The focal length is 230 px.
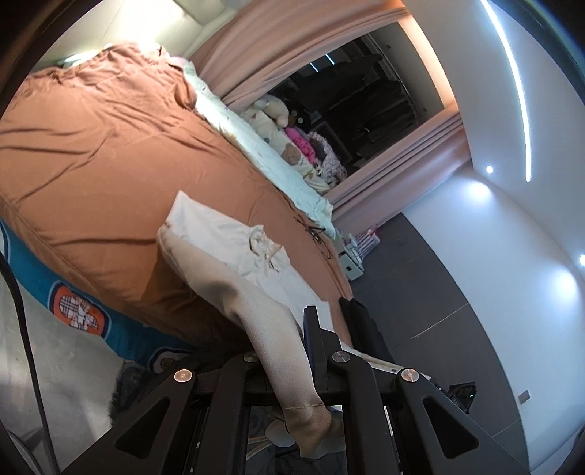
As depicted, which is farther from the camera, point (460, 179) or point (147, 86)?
point (460, 179)

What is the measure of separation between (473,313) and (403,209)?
4.702 feet

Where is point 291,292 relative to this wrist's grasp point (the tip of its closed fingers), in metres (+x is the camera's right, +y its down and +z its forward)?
(-0.002, 0.089, 0.586)

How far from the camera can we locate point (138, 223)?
0.361 metres

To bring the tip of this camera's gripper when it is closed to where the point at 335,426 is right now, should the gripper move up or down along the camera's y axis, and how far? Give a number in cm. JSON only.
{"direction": "down", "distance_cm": 3.2}

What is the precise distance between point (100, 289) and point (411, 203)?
109.03 inches

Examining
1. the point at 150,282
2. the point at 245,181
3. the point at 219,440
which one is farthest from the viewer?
the point at 245,181

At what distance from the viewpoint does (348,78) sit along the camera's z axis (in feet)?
5.352

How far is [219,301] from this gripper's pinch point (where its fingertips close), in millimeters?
46

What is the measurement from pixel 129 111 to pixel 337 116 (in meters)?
2.102

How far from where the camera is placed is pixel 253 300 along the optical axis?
9.6cm

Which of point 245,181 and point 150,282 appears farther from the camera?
point 245,181

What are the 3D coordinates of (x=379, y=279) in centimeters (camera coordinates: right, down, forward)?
(88.0, 26.1, 215.8)

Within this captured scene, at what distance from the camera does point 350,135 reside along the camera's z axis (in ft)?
6.993

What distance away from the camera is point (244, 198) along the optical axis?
86.9cm

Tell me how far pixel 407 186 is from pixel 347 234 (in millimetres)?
856

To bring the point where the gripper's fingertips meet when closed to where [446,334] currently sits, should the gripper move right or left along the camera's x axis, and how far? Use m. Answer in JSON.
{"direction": "right", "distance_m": 1.286}

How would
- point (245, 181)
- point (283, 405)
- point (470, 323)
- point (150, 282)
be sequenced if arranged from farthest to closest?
point (470, 323), point (245, 181), point (150, 282), point (283, 405)

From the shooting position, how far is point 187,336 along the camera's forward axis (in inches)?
13.60

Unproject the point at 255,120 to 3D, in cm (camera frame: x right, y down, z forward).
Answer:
(-30.8, -111.6, 162.2)

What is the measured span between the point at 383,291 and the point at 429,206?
113.1 centimetres

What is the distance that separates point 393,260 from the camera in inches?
85.16

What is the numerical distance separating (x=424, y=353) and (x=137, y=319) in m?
1.964

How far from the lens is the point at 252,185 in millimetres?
1021

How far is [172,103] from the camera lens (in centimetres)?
71.9

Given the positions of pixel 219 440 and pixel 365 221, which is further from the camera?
pixel 365 221

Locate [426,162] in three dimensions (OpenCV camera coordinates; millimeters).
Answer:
(1375, -946, 1883)
